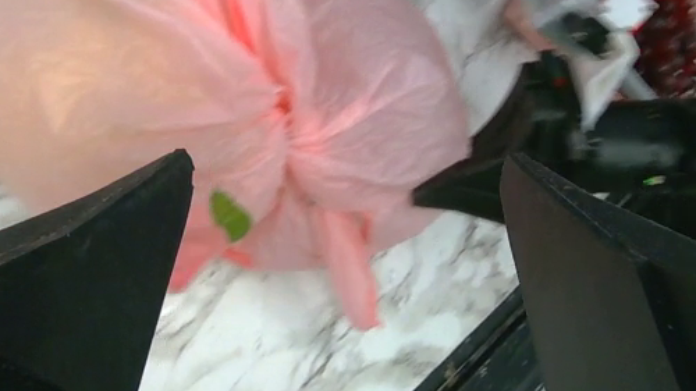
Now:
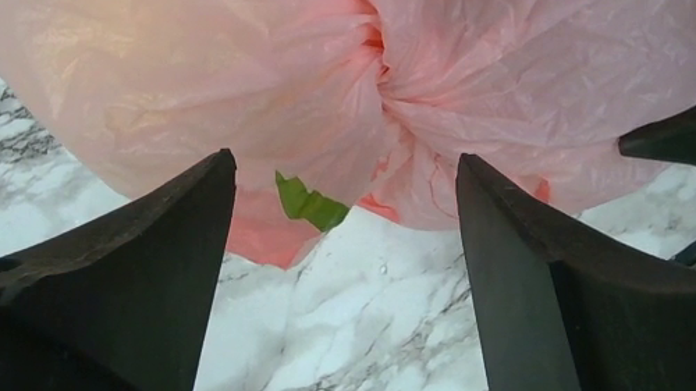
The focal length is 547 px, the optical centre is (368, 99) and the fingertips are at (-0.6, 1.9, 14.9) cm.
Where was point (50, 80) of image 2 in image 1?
[55, 105]
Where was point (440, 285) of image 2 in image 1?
[302, 360]
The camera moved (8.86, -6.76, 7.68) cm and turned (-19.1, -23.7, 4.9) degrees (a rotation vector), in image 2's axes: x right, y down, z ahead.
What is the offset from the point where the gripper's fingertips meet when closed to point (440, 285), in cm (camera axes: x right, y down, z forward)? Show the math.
In image 1: (302, 360)
Lens distortion: small
Without the rotation = (302, 360) rotated by (19.1, 23.7, -4.9) degrees = (545, 159)
Shift in y = 159 - 285 = -126 px
Pixels from centre = 159 - 99 = 60 px
Depth = (focal length * move down - pixels from centre * move ahead) / shift = (547 * (-6.76) - 60 * 7.68) / (-126) = (-3697.72 - 460.8) / (-126) = -4158.52 / (-126) = 33.0 cm
Right of the camera = (x - centre x) * depth / focal length = (440 - 368) * 33.0 / 547 = 4.3 cm
Down from the camera = (y - centre y) * depth / focal length = (285 - 99) * 33.0 / 547 = 11.2 cm
From the fingertips = (right, down, depth) - fingertips = (4.3, 11.2, 33.0) - (-0.6, 1.9, 14.9) = (4.9, 9.3, 18.1) cm
Is that point where the fingertips would close? no
